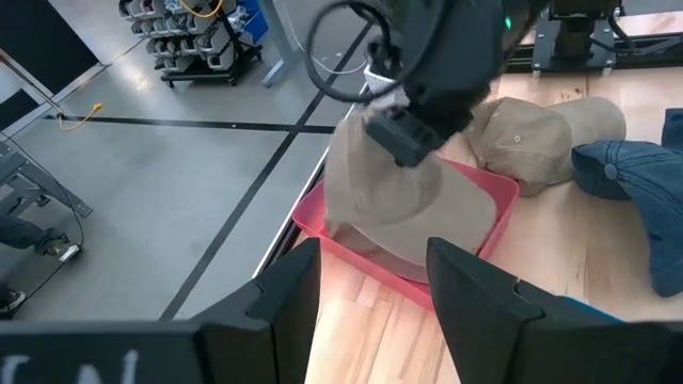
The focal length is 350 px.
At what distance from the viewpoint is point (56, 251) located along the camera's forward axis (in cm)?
230.8

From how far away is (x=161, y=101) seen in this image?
11.458 feet

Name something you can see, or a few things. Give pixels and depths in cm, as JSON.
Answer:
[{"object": "pink bin", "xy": [502, 208], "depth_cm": 45.6}, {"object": "held tan hat", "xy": [395, 208], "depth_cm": 38.9}]

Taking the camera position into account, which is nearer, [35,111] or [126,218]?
[126,218]

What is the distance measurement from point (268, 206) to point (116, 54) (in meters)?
4.647

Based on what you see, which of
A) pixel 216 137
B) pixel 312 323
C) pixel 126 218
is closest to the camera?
pixel 312 323

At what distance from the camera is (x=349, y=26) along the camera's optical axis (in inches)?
133.60

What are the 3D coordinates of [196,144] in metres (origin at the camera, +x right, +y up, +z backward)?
(-1.174, 0.406, -2.739)

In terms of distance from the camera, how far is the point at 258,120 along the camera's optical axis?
2.711 metres

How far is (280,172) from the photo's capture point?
2201 mm

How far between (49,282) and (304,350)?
2.840 m

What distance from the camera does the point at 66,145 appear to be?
3.469 meters

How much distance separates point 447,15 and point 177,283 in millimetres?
1971

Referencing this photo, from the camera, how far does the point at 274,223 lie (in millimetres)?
1918

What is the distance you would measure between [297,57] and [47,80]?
11.429 ft

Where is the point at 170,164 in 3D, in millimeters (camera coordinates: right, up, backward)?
(-1342, 237, -2649)

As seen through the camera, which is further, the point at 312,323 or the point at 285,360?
the point at 312,323

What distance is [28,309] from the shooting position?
6.751 feet
